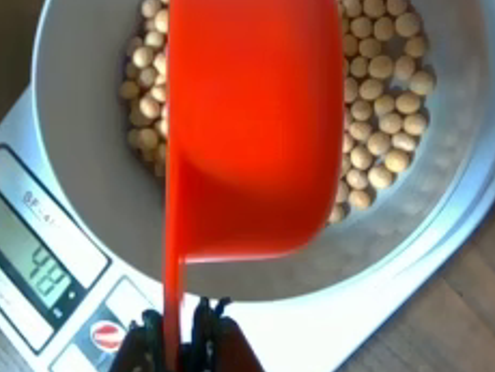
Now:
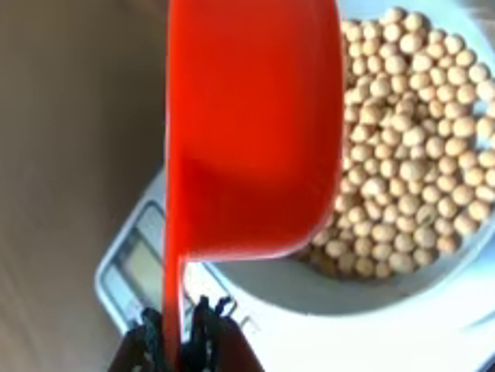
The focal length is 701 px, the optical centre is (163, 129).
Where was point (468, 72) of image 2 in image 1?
[385, 3]
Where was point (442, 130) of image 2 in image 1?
[356, 70]
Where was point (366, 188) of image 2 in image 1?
hidden
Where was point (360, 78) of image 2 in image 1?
hidden
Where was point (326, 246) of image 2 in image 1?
hidden
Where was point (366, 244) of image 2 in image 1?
hidden
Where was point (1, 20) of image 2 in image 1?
out of view
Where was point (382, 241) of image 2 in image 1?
hidden
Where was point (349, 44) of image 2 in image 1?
out of view
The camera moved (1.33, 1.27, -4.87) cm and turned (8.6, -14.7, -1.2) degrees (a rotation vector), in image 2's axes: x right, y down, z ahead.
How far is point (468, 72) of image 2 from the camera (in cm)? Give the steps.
In image 1: (385, 3)
Lens distortion: small
Without the rotation = (385, 3) rotated by (-8.6, 14.7, 1.2) degrees = (602, 108)
Disparity in x = 602 - 468 = 134 px
Pixels from centre = 602 - 163 = 439 px
Depth = (focal length × move right - pixels from centre × move ahead) / disparity = (701 × 1.33 - 439 × (-4.87)) / 134 = (932.33 - (-2137.93)) / 134 = 3070.26 / 134 = 22.9 cm
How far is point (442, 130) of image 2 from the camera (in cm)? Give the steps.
In image 1: (356, 70)
Lens distortion: small
Without the rotation = (356, 70) rotated by (-8.6, 14.7, 1.2) degrees = (569, 182)
Disparity in x = 569 - 442 = 127 px
Pixels from centre = 569 - 163 = 406 px
Depth = (focal length × move right - pixels from centre × move ahead) / disparity = (701 × 1.33 - 406 × (-4.87)) / 127 = (932.33 - (-1977.22)) / 127 = 2909.55 / 127 = 22.9 cm
